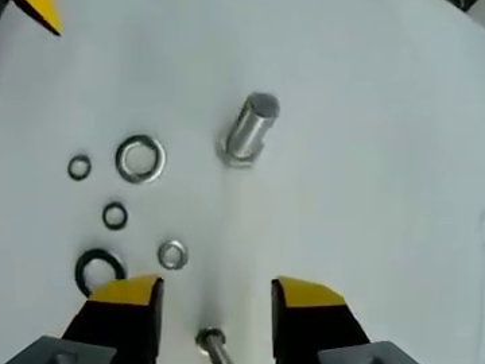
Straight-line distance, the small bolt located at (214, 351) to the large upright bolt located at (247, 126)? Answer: Roughly 12.7 cm.
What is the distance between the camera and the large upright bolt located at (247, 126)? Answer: Around 15.9 cm.
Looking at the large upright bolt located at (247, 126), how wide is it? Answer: Probably around 2.0 cm.
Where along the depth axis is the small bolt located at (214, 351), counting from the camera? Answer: Roughly 12.9 cm.
